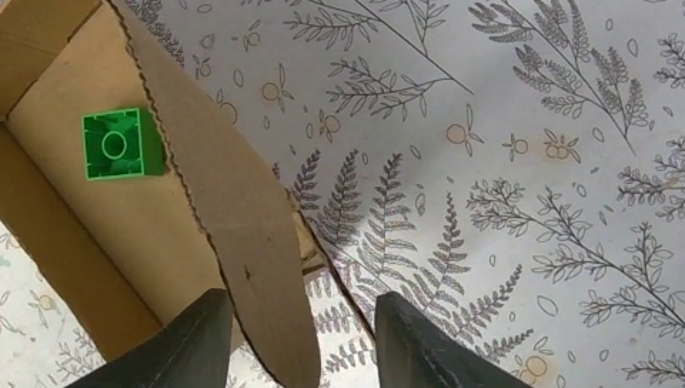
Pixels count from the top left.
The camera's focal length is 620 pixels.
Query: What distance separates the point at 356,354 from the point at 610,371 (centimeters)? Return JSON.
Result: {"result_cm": 10.9}
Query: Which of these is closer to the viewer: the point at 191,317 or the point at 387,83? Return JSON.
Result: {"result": "point at 191,317"}
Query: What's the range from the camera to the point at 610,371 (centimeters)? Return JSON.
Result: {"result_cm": 26.2}
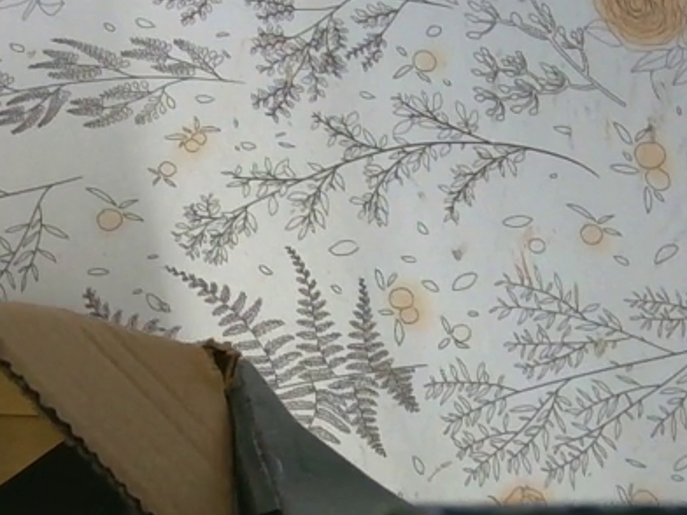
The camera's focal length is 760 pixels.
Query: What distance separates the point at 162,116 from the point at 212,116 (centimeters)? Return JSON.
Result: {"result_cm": 1.9}
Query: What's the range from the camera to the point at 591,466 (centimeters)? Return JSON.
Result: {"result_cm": 28.1}
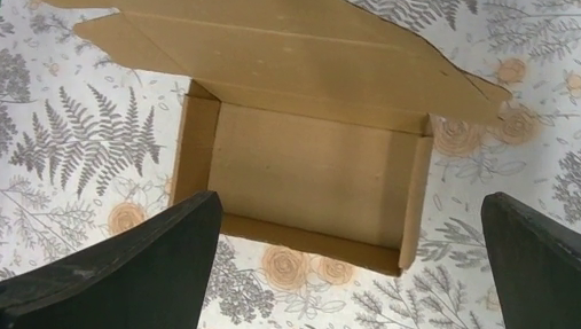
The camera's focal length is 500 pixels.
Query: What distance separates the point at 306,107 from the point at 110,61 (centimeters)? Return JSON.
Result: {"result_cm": 19.3}
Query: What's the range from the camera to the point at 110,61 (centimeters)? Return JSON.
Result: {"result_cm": 45.3}
